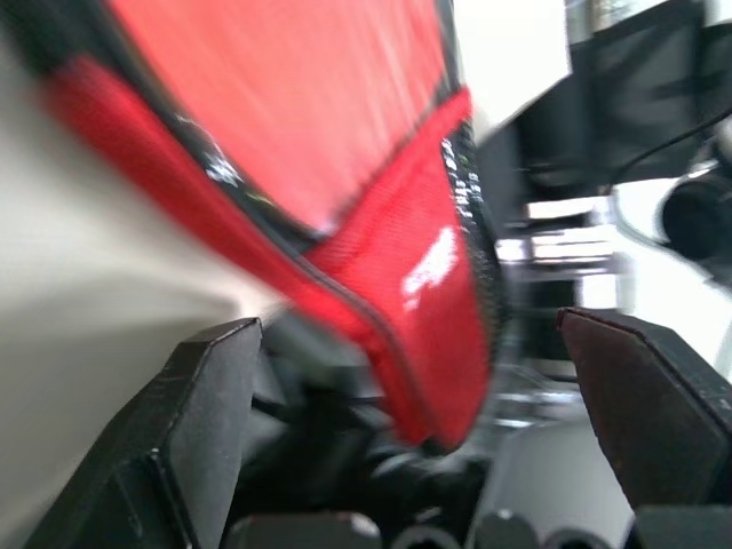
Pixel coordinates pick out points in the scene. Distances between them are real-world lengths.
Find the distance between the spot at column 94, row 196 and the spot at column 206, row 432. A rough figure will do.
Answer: About 0.05 m
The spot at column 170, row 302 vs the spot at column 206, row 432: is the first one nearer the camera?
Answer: No
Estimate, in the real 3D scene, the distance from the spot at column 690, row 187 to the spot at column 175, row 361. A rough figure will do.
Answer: About 0.34 m
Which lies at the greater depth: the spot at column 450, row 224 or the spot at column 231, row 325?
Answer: The spot at column 450, row 224
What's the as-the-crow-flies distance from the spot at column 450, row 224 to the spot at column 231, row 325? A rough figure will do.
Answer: About 0.10 m
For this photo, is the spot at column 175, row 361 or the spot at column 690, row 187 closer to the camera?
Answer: The spot at column 175, row 361
